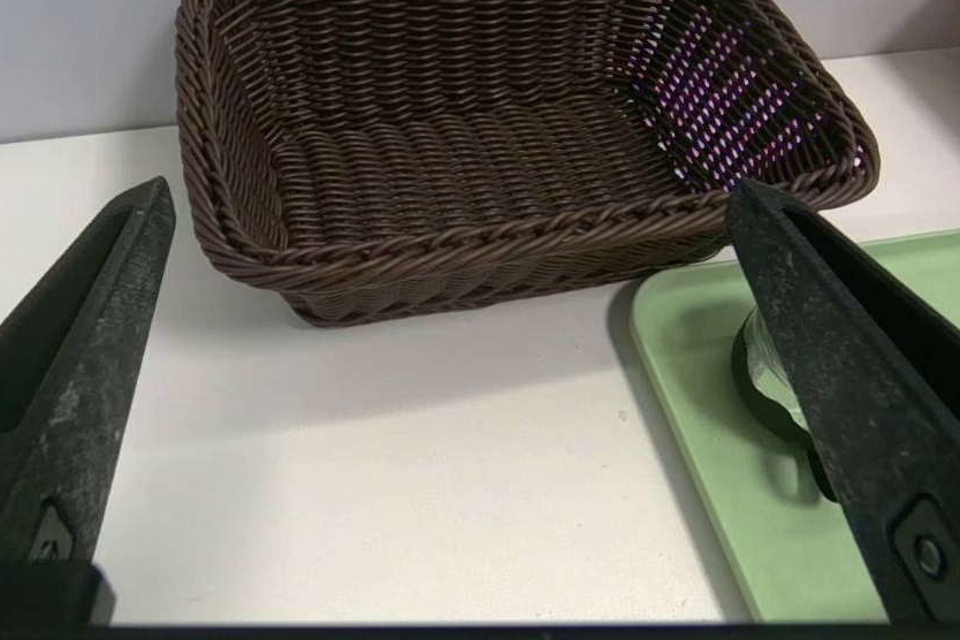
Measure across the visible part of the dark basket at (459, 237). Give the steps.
Physical size: about 30.1 cm
Edges: (182, 162), (828, 72)
Apparent size = sqrt((828 - 182)^2 + (162 - 72)^2) = 652 px
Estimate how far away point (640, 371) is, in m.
0.360
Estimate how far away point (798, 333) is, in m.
0.100
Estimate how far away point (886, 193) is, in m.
0.437
